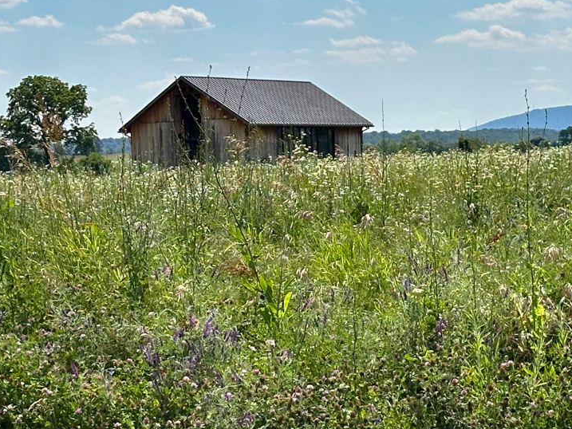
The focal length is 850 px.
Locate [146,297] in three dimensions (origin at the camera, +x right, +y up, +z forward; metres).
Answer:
(-0.97, -0.57, 5.89)

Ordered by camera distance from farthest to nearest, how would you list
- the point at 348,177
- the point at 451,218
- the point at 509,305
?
the point at 348,177 > the point at 451,218 > the point at 509,305

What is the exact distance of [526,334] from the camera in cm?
477

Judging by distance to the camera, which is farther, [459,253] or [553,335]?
[459,253]

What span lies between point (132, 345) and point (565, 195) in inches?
182

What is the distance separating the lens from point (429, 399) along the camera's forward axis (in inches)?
167

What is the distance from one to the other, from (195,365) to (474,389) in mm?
1492

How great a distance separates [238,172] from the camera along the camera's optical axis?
30.4 feet

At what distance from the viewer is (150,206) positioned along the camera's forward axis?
24.2ft

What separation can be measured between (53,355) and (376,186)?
15.1ft

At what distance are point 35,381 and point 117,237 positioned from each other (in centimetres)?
203

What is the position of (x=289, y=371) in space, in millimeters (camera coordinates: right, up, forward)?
(17, -851, 4595)

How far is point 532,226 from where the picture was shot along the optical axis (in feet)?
22.4

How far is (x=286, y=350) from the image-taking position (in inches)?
190

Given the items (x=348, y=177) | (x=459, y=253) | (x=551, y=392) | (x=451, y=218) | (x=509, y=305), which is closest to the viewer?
(x=551, y=392)

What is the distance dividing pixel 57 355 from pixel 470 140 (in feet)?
27.1

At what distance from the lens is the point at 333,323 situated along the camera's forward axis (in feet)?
17.2

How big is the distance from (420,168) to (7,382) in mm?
6386

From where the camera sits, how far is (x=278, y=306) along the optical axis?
560 centimetres

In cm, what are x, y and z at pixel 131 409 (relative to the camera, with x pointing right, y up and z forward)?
(-84, -105, 460)

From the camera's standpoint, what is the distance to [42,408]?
4.59 metres

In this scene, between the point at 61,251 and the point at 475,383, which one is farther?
the point at 61,251

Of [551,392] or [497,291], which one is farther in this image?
[497,291]
